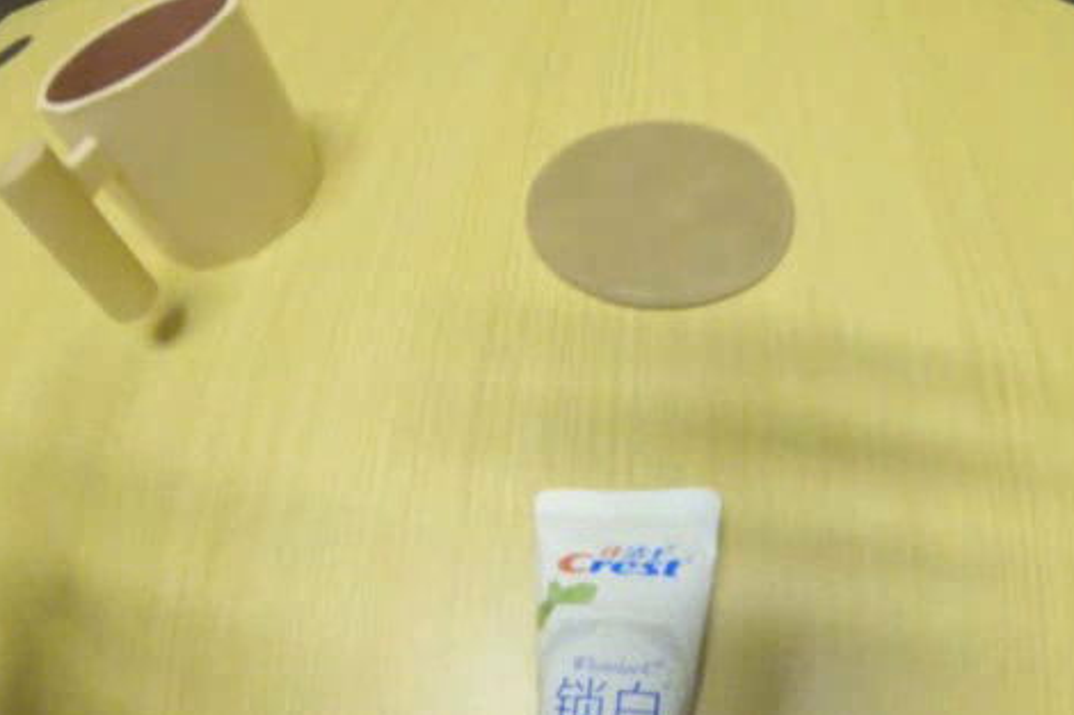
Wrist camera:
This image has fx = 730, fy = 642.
The round coaster has a width of 9 cm.
Of the toothpaste and the round coaster, the camera is closer to the toothpaste.
In the real scene, the toothpaste @ [627, 542] and the round coaster @ [659, 215] are separated by 13 cm, point to point.
